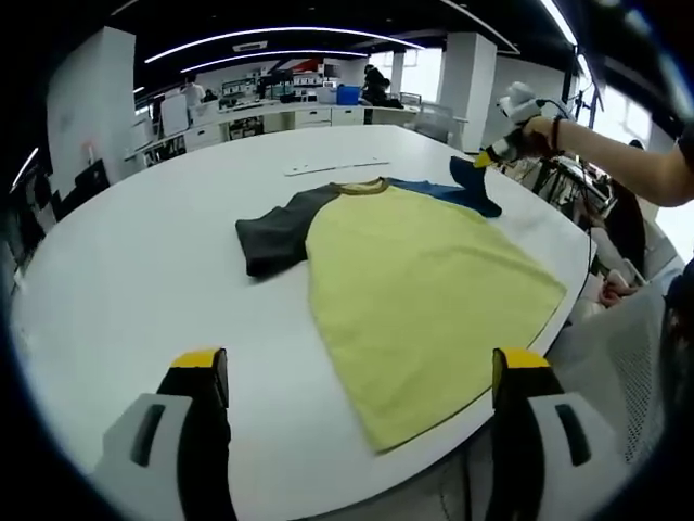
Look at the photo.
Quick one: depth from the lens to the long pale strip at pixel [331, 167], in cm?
about 54.7 centimetres

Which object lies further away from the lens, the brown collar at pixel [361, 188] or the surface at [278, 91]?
the surface at [278, 91]

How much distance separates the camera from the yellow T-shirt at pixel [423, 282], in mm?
about 269 millimetres

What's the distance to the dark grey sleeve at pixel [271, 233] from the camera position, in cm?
about 29.6 centimetres

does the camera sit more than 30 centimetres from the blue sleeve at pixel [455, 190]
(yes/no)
yes

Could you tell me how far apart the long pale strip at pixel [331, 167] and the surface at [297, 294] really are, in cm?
about 39.9 centimetres

